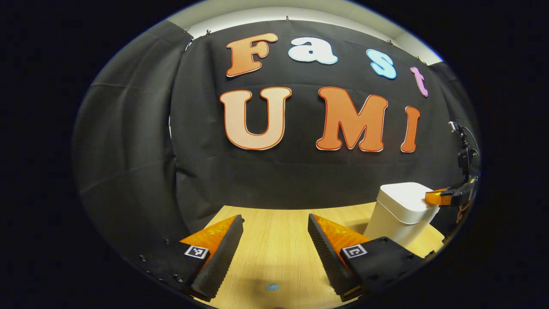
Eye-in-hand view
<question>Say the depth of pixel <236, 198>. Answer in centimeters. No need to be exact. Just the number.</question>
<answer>60</answer>
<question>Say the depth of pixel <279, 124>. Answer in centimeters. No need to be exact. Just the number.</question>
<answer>49</answer>
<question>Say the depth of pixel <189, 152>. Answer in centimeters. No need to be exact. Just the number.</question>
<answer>51</answer>
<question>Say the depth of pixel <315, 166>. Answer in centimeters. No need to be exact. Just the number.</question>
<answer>53</answer>
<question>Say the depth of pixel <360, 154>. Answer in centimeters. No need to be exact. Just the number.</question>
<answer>50</answer>
